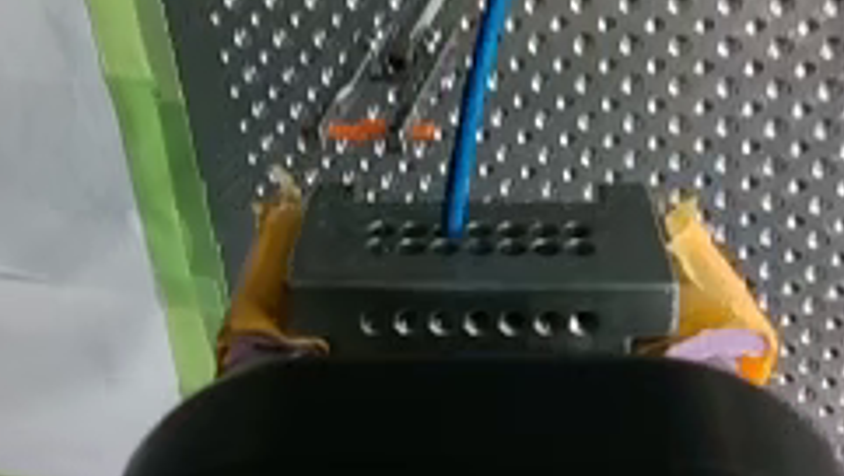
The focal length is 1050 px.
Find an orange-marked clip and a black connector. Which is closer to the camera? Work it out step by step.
Orange-marked clip: pixel (400, 71), depth ≈ 48.2 cm
Black connector: pixel (485, 257), depth ≈ 11.3 cm
Comparison: 11.3 < 48.2
Closer to the camera: black connector
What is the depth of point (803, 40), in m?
0.43
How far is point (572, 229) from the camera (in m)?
0.12
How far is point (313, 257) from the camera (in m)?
0.11
